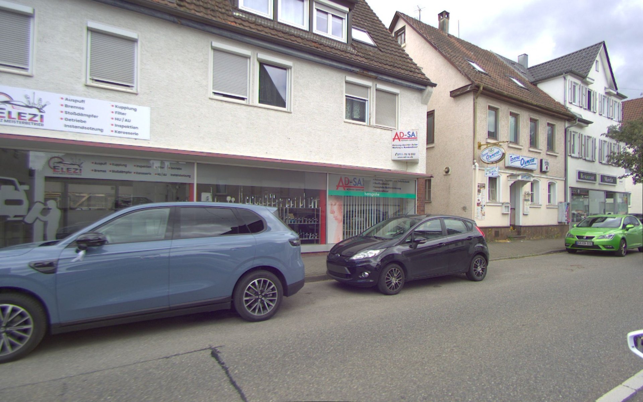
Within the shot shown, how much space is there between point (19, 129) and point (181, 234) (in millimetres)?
5185

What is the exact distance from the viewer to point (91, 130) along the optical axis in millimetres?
7243

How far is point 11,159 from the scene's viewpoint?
32.3 feet

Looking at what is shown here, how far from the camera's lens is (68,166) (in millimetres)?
7088

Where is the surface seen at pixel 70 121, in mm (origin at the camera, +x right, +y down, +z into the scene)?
(-5397, -1676, 7015)

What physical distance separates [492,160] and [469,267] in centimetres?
899

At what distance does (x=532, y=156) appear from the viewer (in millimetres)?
16233

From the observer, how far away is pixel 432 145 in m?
15.7

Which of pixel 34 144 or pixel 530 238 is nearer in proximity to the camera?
pixel 34 144

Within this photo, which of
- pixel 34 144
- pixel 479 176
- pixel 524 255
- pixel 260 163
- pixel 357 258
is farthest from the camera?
pixel 479 176

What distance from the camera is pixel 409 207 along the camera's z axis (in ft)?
40.8

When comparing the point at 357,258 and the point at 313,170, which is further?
the point at 313,170

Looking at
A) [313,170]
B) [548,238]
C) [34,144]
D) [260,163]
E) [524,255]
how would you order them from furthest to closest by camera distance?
[548,238] → [524,255] → [313,170] → [260,163] → [34,144]

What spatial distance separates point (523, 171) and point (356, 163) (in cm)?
920

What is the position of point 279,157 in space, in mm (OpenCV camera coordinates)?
(-1251, -1235, 9347)

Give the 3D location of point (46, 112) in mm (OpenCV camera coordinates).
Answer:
(-5767, -1814, 6855)

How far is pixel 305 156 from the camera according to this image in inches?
392

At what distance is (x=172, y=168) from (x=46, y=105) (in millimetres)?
2651

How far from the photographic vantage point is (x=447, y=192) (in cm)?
1496

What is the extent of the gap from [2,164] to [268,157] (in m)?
9.88

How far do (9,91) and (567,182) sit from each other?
23.3m

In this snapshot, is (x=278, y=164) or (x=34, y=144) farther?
(x=278, y=164)

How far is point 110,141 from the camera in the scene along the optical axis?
739cm
